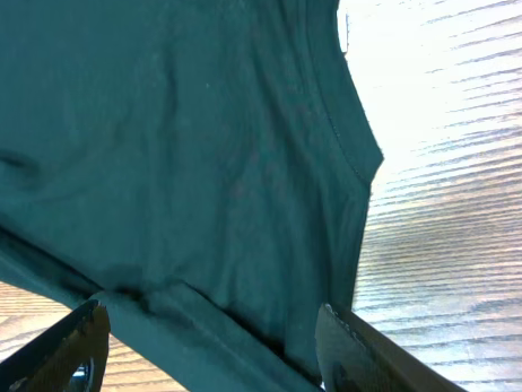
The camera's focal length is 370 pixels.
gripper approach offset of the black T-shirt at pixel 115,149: 0.215m.
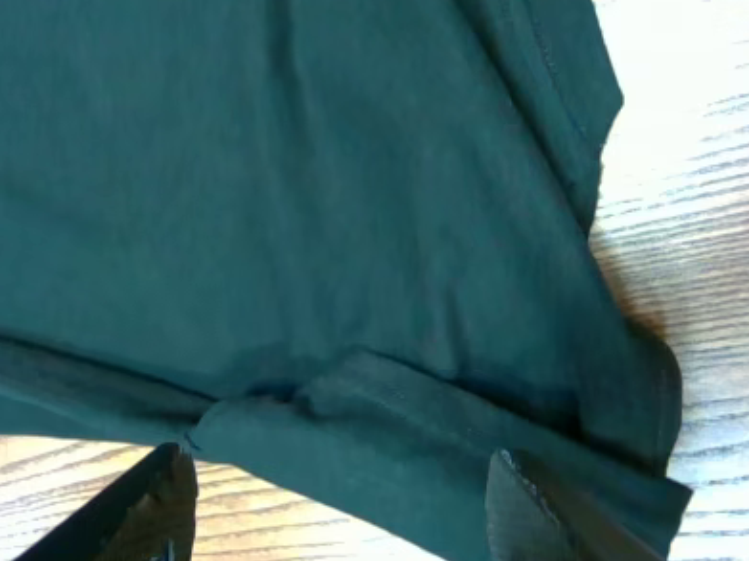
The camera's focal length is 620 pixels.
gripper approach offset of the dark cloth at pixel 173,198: 0.203m.
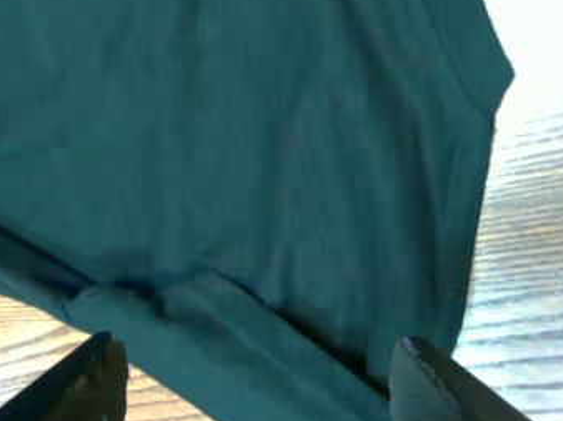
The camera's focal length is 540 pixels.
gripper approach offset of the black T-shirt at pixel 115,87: 0.212m.
